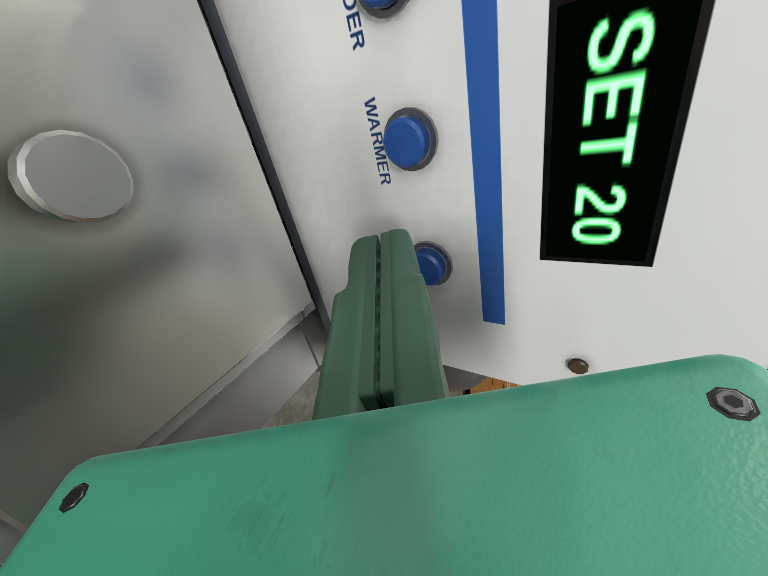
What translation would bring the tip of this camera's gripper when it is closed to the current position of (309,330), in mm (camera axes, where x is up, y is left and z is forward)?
(-54, 54, 86)

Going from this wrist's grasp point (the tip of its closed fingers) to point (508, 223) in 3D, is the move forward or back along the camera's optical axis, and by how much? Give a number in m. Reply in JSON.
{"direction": "back", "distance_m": 0.018}

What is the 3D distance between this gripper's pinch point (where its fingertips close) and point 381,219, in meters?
0.016

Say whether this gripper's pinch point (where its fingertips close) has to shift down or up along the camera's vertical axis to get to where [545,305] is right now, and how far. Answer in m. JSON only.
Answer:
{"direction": "down", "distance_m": 0.031}

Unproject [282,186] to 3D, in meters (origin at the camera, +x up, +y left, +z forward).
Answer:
(0.056, 0.056, 0.181)

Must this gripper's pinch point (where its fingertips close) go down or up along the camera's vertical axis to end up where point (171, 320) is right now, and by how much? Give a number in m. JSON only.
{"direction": "down", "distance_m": 0.038}

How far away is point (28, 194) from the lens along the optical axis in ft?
0.266

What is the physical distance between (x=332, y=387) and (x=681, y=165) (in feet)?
0.368

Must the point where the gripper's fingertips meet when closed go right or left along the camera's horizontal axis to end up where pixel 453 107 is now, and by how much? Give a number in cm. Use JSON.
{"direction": "right", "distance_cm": 2.3}

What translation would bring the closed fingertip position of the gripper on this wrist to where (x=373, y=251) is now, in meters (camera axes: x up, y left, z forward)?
(-0.011, 0.005, -0.031)

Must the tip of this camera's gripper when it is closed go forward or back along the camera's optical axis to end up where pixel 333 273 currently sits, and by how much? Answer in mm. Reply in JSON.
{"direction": "forward", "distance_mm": 54}

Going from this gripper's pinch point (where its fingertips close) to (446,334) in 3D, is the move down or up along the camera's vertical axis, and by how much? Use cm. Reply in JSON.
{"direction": "down", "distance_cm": 4.9}

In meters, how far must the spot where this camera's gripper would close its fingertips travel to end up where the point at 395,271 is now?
0.049

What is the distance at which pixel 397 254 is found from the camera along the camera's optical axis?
10.6 cm

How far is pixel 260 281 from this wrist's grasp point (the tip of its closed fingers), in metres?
0.075

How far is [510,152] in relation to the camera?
0.112 m

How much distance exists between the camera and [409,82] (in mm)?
117

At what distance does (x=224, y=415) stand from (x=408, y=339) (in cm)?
15.5

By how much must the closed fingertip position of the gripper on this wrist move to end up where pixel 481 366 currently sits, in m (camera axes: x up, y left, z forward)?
(-0.066, -0.052, 0.031)

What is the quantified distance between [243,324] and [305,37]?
130 mm
